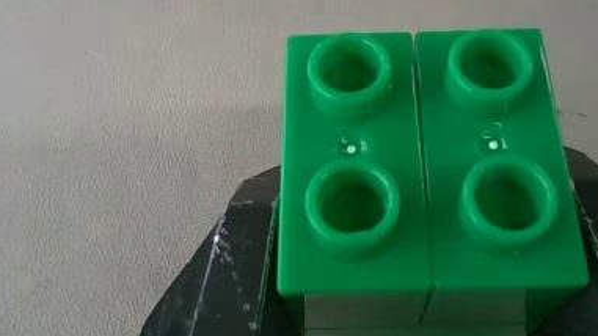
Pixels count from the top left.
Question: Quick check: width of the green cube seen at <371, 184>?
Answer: 1.7 cm

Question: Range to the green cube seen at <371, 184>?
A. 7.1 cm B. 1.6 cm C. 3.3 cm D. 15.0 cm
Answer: A.

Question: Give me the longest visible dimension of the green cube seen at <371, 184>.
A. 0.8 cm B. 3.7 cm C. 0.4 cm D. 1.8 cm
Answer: B.

